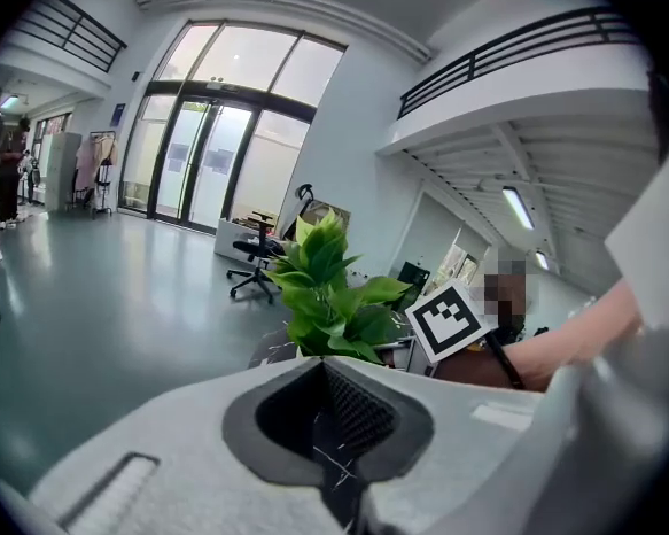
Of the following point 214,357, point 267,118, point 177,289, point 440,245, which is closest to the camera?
point 214,357

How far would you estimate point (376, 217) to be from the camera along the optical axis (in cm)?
324.7

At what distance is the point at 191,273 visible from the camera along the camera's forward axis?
1.569 m

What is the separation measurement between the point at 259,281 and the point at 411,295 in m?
2.931

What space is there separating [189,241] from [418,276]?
4.152 metres

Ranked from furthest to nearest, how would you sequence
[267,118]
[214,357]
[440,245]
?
[440,245]
[267,118]
[214,357]

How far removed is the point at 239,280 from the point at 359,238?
7.425 feet

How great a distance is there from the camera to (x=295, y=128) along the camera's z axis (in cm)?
261.6

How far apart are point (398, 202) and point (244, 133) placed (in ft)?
10.290

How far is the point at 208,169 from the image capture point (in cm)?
245.2

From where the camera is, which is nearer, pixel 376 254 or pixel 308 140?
pixel 308 140

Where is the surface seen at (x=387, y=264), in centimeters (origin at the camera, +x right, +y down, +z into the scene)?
(113.8, -6.6, 367.8)

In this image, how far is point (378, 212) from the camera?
3222 mm

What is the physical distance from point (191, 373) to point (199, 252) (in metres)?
1.959

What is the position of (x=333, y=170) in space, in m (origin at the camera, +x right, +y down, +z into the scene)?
(-0.004, -1.660, 2.762)

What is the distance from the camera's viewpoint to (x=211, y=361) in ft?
2.850

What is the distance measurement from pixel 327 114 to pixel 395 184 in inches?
69.00

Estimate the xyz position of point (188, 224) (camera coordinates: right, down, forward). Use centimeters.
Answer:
(-276.6, -86.2, 264.5)

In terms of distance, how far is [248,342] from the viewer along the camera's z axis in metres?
1.152

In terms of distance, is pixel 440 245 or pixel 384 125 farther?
pixel 440 245

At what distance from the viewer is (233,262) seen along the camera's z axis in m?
2.243

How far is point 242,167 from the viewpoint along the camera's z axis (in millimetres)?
2605

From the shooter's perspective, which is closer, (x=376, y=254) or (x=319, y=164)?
(x=319, y=164)
